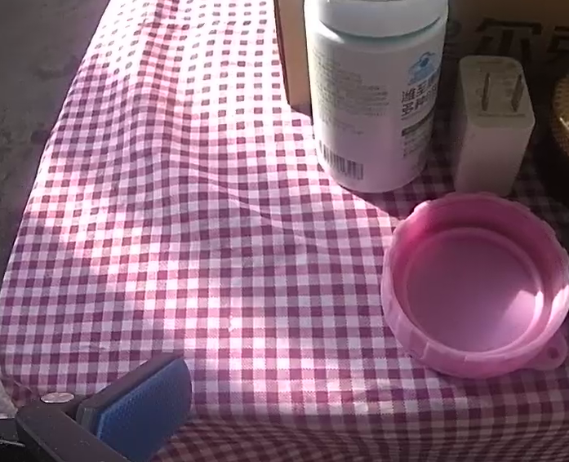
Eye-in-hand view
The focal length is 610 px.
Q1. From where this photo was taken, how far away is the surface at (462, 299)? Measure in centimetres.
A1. 22.2 centimetres

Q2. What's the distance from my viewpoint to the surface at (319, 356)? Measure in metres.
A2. 0.222 metres

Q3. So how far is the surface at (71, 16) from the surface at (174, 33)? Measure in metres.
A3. 0.874 metres

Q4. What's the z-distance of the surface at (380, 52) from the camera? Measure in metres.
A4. 0.190 metres

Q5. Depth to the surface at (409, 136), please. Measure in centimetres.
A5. 22.9 centimetres

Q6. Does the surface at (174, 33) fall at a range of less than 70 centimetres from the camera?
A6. yes

